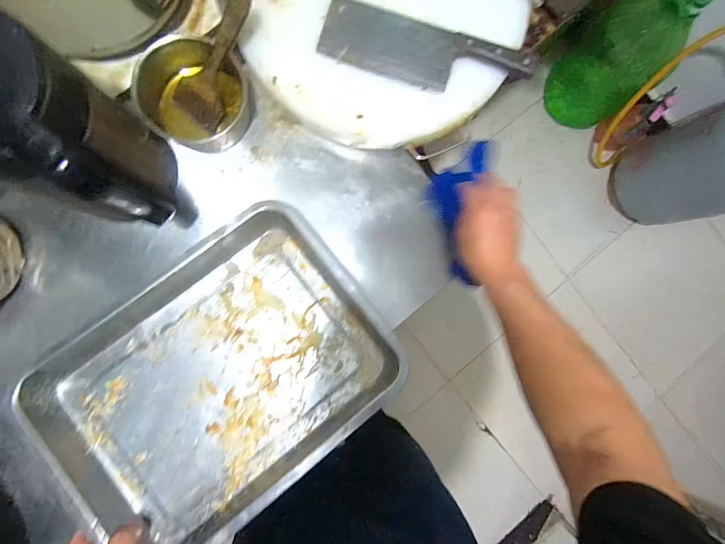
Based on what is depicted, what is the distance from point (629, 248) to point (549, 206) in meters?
0.38

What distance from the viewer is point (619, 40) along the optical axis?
3.505 ft

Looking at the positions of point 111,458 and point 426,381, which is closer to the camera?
point 111,458

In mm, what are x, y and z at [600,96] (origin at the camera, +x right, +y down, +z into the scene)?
(765, -563, 1183)

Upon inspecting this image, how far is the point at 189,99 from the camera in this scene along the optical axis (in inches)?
21.21

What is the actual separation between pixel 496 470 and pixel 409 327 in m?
0.56

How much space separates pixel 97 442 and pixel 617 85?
1.51 metres

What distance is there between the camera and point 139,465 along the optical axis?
1.499 ft

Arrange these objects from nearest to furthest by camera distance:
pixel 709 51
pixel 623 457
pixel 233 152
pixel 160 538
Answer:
pixel 623 457, pixel 160 538, pixel 233 152, pixel 709 51

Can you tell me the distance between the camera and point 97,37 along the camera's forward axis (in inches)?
18.37

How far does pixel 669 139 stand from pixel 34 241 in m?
1.67

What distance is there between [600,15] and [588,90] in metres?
0.20

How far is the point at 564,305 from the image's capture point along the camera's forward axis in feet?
4.22

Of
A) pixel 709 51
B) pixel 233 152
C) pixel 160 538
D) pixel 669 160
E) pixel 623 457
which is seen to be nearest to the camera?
pixel 623 457

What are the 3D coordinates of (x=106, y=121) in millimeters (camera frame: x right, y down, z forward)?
(-282, -166, 429)

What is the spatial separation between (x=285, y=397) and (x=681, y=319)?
5.604ft

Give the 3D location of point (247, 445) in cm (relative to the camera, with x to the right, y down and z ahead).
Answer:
(-14.2, 21.6, 46.1)

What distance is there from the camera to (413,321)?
138.6 centimetres

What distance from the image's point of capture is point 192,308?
49.6 cm

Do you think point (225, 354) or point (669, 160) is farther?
point (669, 160)

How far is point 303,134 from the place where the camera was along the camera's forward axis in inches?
22.03

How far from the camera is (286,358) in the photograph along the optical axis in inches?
19.08

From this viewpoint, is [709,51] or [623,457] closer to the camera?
[623,457]
